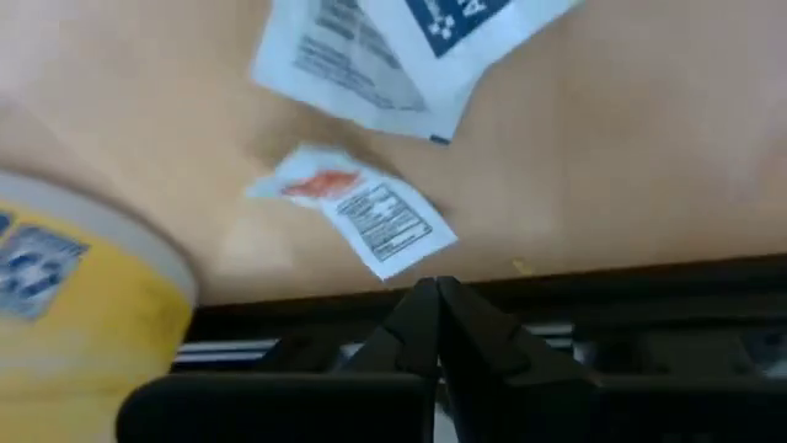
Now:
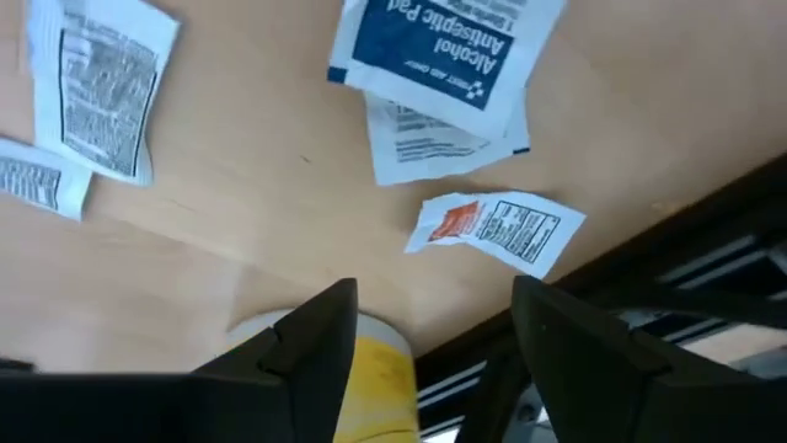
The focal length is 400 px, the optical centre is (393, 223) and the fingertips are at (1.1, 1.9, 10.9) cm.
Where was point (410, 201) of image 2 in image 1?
[282, 129]
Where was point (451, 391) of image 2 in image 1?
[224, 357]
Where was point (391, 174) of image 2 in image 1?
[276, 73]
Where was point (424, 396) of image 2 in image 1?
[188, 351]
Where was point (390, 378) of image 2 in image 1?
[152, 322]
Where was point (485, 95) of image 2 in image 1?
[450, 41]
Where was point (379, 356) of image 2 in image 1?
[150, 291]
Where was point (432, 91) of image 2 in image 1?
out of view
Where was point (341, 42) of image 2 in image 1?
out of view
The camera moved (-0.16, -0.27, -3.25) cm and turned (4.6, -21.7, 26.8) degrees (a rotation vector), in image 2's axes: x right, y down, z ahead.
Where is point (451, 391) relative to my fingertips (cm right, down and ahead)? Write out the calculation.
Same point in image 1: (224, 357)
Lens distortion: small
Corrected for the turn = (224, 357) rotated by (-4.6, 21.7, -26.8) degrees = (459, 412)
Parallax in y = 412 − 391 = 21 px
Pixels from centre = 412 − 223 = 189 px
Depth = (focal length × move down − pixels from centre × move ahead) / parallax = (400 × (-0.27) − 189 × (-3.25)) / 21 = (-108 − (-614.25)) / 21 = 506.25 / 21 = 24.1 cm
Right of the camera = (x − centre x) × depth / focal length = (451 − 393) × 24.1 / 400 = 3.5 cm
Down from the camera = (y − centre y) × depth / focal length = (391 − 223) × 24.1 / 400 = 10.1 cm
Offset = (right, down, depth) − fingertips = (3.5, 10.1, 24.1) − (1.1, 1.9, 10.9) = (2.4, 8.2, 13.2) cm
Would the fingertips close on that exact spot? no
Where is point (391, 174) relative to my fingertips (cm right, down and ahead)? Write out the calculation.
Same point in image 1: (276, 73)
Lens distortion: small
Corrected for the turn = (276, 73) rotated by (-4.6, 21.7, -26.8) degrees = (383, 145)
Parallax in y = 145 − 174 = -29 px
Pixels from centre = 145 − 223 = -78 px
Depth = (focal length × move down − pixels from centre × move ahead) / parallax = (400 × (-0.27) − (-78) × (-3.25)) / (-29) = (-108 − 253.5) / (-29) = -361.5 / (-29) = 12.5 cm
Right of the camera = (x − centre x) × depth / focal length = (391 − 393) × 12.5 / 400 = -0.1 cm
Down from the camera = (y − centre y) × depth / focal length = (174 − 223) × 12.5 / 400 = -1.5 cm
Offset = (right, down, depth) − fingertips = (-0.1, -1.5, 12.5) − (1.1, 1.9, 10.9) = (-1.2, -3.4, 1.6) cm
Would the fingertips close on that exact spot? no
